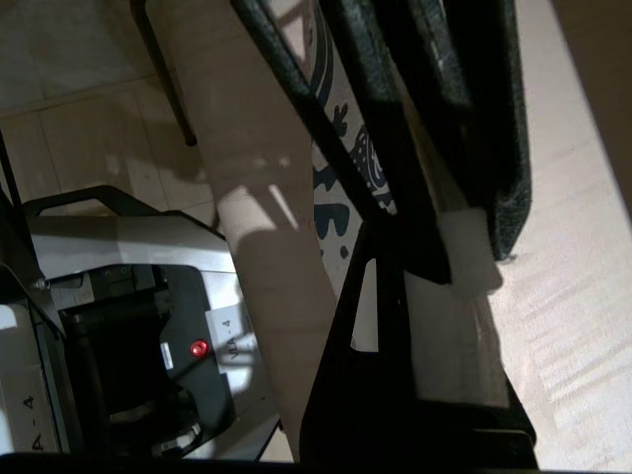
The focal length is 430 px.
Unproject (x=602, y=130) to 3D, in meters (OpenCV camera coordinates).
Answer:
(0.161, -0.060, 0.222)

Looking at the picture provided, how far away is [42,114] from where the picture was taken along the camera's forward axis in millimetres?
998

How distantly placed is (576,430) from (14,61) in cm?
124.2

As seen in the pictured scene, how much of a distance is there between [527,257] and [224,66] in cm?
18.5

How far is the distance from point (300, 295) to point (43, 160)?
99.1 cm

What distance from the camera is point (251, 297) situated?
0.219 meters

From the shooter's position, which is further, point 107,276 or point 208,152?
point 107,276

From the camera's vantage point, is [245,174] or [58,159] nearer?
[245,174]

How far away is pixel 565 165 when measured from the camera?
0.219 m

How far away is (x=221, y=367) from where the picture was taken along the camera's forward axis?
696mm

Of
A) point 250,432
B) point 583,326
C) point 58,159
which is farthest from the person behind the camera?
point 58,159

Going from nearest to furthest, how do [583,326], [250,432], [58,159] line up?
[583,326]
[250,432]
[58,159]

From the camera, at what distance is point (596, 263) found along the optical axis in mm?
214

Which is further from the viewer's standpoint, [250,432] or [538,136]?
[250,432]

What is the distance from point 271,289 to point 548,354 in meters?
0.146

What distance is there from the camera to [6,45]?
101.9cm

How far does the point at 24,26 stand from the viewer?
1.022m

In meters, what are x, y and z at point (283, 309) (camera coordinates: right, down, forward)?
(-0.015, 0.036, 0.210)

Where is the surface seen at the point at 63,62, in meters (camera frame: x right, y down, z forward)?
(-0.566, -0.393, 1.013)

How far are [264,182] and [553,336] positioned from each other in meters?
0.168

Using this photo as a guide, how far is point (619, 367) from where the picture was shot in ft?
0.683

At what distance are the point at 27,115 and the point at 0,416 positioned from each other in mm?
913

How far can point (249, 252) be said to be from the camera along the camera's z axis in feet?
0.706
